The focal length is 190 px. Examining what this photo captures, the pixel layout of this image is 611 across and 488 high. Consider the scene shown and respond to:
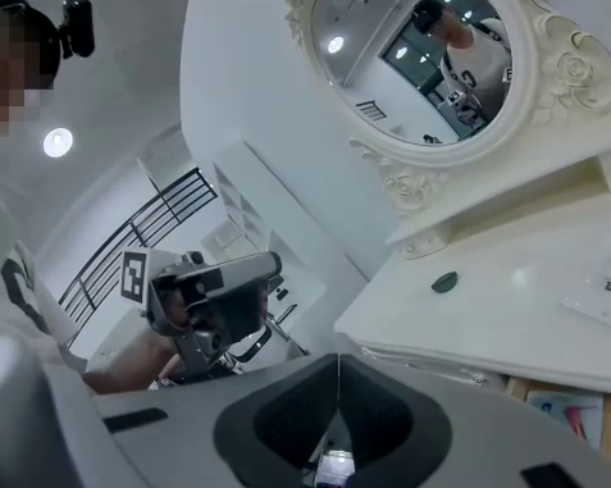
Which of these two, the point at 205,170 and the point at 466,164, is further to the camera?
the point at 205,170

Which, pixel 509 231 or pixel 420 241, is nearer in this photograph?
pixel 509 231

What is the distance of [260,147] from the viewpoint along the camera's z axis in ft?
3.95

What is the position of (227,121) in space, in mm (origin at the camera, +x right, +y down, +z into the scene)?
(-599, -905, 1314)

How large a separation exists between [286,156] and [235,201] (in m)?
0.61

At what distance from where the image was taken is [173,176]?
346.3cm

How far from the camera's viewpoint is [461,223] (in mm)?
427

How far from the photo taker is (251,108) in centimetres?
99.1

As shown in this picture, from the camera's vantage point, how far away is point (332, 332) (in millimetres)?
1088

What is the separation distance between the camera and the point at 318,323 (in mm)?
1081

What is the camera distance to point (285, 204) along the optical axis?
1.24 meters

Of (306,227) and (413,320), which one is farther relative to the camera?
(306,227)

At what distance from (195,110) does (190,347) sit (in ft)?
7.54

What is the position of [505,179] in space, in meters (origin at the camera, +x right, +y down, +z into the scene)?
(0.373, -0.135, 0.247)

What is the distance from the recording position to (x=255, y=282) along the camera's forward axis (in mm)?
185

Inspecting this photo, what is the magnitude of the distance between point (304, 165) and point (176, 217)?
3205 mm

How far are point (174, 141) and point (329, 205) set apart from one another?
14.381 ft

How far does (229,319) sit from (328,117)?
0.71 m

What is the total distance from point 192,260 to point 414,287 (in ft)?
1.47

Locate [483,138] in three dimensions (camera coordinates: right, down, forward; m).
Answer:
(0.368, -0.239, 0.286)

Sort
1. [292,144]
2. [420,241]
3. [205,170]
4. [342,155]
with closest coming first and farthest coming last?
[420,241]
[342,155]
[292,144]
[205,170]

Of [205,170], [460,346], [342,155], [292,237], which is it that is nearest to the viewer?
[460,346]

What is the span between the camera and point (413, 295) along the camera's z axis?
0.39 metres
